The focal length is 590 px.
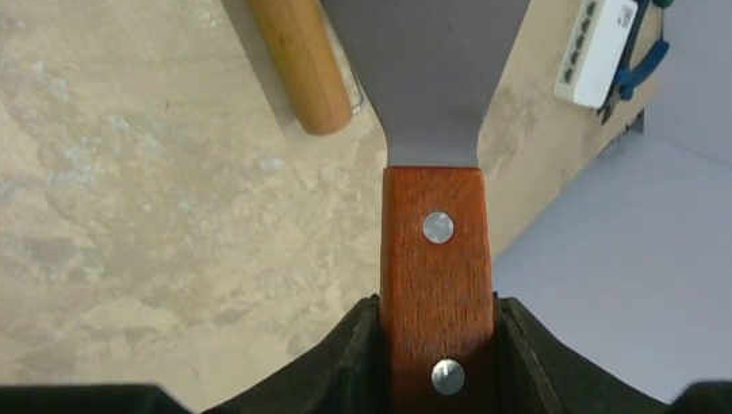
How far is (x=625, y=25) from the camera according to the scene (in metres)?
0.516

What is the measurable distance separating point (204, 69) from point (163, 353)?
0.161m

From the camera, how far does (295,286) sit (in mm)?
395

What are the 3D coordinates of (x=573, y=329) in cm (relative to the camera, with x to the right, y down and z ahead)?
(20.0, 11.9, 55.0)

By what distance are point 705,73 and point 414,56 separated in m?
0.655

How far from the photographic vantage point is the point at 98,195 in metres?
0.283

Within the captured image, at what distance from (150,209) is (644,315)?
0.457m

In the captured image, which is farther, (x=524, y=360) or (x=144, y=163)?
(x=144, y=163)

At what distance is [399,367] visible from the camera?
109 mm

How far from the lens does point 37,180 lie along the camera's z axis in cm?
26.4

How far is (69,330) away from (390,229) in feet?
0.785

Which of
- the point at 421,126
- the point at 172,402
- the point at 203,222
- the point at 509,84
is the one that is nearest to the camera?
the point at 172,402

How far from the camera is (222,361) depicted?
37.9 centimetres

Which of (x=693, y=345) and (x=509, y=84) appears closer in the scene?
(x=509, y=84)

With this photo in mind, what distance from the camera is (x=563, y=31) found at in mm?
488

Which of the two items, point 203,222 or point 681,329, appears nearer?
point 203,222

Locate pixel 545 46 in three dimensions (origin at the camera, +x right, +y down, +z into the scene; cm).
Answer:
(15.3, -13.6, 48.0)

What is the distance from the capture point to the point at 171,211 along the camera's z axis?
31.2 cm

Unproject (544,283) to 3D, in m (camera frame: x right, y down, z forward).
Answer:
(0.189, 0.081, 0.604)

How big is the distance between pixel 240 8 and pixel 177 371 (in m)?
0.208

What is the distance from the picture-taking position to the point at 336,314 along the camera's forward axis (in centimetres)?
43.5

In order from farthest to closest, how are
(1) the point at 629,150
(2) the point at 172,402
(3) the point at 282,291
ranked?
(1) the point at 629,150 → (3) the point at 282,291 → (2) the point at 172,402

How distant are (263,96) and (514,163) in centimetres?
28.0
